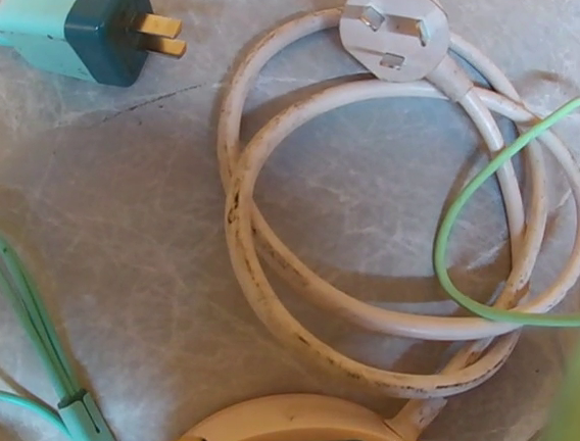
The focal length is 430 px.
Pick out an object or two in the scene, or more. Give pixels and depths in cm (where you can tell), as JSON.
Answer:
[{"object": "white three-pin plug", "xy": [394, 27], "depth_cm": 14.0}, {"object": "loose teal charger", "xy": [78, 21], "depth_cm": 9.5}, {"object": "coiled white cable", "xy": [233, 211]}]

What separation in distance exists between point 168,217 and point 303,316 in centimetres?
5.3

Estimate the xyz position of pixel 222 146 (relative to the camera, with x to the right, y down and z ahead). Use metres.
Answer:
(-0.022, -0.024, 0.135)

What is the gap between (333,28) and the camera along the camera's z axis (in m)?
0.146

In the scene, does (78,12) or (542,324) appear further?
(542,324)

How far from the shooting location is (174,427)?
125 mm

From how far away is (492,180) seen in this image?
149 millimetres

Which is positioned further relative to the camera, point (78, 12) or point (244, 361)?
point (244, 361)

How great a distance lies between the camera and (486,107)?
0.143 m

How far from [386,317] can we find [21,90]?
15.2 centimetres

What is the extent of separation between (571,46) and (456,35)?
0.079 meters

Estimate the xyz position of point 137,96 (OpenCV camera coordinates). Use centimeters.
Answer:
(-5.1, -4.2, 13.4)

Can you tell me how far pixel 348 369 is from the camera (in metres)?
0.124

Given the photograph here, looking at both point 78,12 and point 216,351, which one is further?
point 216,351

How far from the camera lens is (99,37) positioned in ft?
0.322

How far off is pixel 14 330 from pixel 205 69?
0.365ft

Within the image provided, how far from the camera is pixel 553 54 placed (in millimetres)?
162

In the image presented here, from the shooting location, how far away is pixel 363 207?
14.1 centimetres
